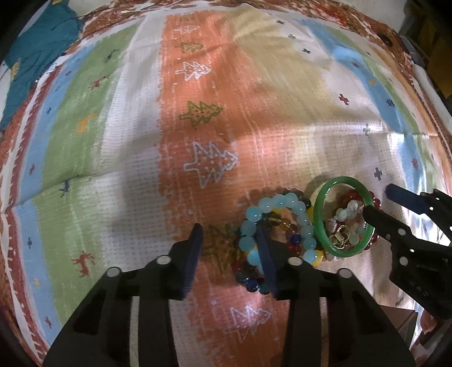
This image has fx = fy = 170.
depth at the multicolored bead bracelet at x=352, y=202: 131 mm.
